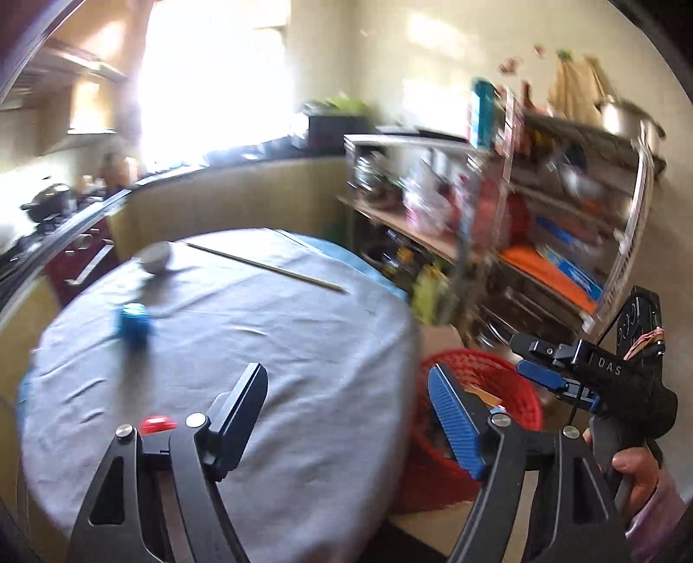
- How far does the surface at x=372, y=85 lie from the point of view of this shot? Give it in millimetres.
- 1510 mm.
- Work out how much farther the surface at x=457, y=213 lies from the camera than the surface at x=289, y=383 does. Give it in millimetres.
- 389 mm.
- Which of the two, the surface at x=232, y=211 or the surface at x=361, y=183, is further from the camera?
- The surface at x=232, y=211.
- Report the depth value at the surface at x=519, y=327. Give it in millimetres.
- 629 mm.
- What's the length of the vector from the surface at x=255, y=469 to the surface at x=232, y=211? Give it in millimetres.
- 1552 mm.
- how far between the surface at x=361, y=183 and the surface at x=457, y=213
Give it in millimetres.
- 471 mm.
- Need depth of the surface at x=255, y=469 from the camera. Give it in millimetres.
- 226 mm.
